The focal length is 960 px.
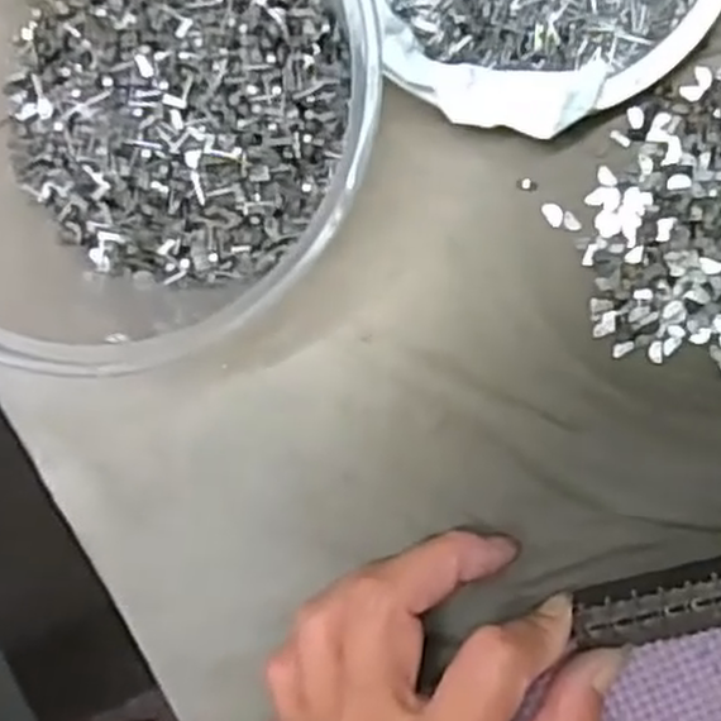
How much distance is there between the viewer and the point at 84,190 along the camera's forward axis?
299 mm

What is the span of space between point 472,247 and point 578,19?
7.4 cm

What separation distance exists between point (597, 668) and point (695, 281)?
0.117 meters

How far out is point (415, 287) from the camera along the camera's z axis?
0.298 metres

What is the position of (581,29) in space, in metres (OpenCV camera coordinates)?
(0.065, -0.097, 0.273)

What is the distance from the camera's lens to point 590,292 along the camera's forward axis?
0.281 metres

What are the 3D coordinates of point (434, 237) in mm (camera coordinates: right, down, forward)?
(23, -38, 294)

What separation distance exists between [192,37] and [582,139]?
11.6cm

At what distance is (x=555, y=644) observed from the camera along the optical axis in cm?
26.6

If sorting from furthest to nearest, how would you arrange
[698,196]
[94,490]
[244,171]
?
[94,490], [244,171], [698,196]

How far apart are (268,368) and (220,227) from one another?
46 millimetres

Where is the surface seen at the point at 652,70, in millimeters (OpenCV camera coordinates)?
(80, -80, 254)

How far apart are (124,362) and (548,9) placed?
15.4 cm

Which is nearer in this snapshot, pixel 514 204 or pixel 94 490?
pixel 514 204

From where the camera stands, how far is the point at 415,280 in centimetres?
29.7

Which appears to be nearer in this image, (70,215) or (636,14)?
(636,14)

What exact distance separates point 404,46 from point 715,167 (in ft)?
0.313

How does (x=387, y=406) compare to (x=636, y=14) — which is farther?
(x=387, y=406)

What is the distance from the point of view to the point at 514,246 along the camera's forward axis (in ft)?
0.942

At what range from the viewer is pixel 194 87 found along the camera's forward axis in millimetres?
282

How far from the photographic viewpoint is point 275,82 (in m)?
0.284

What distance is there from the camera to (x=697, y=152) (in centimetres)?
26.5

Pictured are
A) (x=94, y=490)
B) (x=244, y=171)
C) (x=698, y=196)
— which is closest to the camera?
(x=698, y=196)
